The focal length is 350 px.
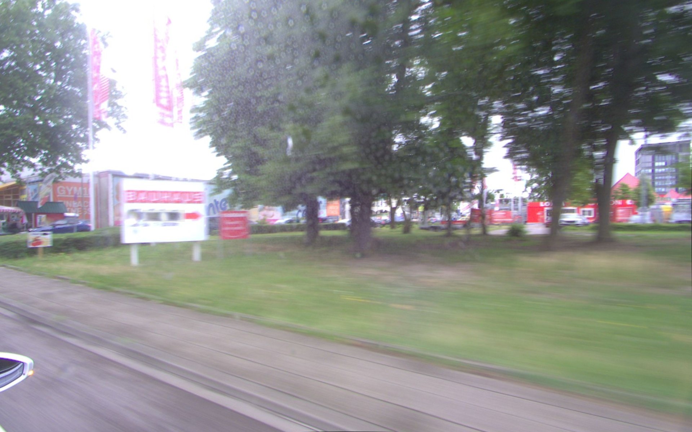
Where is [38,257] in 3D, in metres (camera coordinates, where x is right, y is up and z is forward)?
(-10.73, -1.16, 12.32)

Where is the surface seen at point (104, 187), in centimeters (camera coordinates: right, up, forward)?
(-2816, 391, 4118)

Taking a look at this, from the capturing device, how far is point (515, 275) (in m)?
8.54

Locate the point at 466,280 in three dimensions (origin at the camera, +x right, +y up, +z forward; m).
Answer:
(2.62, -1.22, 7.69)

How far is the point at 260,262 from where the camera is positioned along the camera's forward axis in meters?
11.5

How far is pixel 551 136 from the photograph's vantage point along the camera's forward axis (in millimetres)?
12385

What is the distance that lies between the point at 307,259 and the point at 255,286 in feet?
17.0

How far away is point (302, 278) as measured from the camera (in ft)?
26.6

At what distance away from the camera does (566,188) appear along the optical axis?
12.7 metres

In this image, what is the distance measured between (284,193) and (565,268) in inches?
313

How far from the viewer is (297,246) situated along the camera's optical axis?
54.9 ft

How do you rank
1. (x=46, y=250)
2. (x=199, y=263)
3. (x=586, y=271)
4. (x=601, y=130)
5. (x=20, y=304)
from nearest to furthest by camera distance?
(x=20, y=304)
(x=586, y=271)
(x=199, y=263)
(x=46, y=250)
(x=601, y=130)

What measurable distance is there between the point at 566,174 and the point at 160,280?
1327 cm

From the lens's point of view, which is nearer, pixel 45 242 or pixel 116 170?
pixel 45 242

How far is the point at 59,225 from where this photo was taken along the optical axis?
2825cm

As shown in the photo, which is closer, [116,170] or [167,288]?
[167,288]

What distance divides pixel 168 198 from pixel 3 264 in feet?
18.6

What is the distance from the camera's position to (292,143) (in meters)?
9.20

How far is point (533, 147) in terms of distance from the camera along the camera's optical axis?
13.6 m

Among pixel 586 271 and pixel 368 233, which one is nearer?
pixel 586 271

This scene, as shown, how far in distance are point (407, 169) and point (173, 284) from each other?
6.74 meters

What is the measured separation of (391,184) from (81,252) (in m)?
13.3

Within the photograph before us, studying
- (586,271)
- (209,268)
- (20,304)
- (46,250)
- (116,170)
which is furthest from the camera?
(116,170)
